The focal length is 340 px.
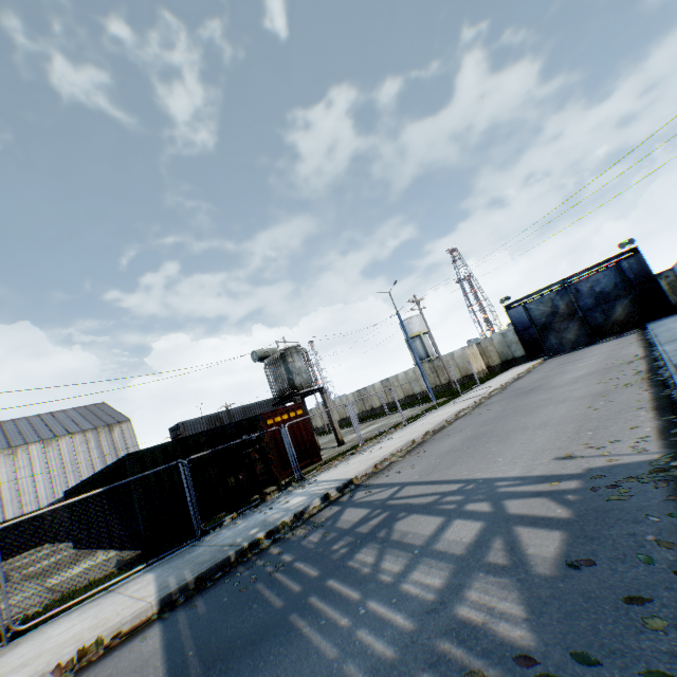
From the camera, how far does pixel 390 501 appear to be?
281 inches

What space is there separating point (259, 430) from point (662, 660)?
1381 cm

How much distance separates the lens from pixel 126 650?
16.1ft

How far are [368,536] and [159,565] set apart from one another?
5.77 metres

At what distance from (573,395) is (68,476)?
179 feet

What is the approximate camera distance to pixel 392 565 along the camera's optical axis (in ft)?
14.8

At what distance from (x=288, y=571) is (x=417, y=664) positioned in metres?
3.33

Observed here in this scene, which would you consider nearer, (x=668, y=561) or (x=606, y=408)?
(x=668, y=561)

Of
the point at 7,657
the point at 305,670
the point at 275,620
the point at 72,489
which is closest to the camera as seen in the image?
the point at 305,670

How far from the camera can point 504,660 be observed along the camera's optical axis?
253cm

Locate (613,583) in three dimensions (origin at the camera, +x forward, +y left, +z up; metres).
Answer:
(2.87, -2.33, -2.08)

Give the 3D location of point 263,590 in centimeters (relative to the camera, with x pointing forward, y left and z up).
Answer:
(518, 114, -386)

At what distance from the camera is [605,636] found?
2428mm

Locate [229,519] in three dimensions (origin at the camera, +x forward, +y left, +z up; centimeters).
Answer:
(991, 320, -531)

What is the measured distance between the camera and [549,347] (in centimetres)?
3231

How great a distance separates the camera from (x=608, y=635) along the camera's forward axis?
243 cm

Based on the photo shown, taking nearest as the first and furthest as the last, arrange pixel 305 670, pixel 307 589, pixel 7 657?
pixel 305 670, pixel 307 589, pixel 7 657

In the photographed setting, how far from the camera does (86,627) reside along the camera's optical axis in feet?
19.0

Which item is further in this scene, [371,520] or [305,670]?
[371,520]

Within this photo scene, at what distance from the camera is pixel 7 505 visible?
3797 centimetres

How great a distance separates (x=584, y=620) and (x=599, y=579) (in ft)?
1.74

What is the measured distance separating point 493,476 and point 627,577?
361 centimetres

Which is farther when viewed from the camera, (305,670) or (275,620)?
(275,620)
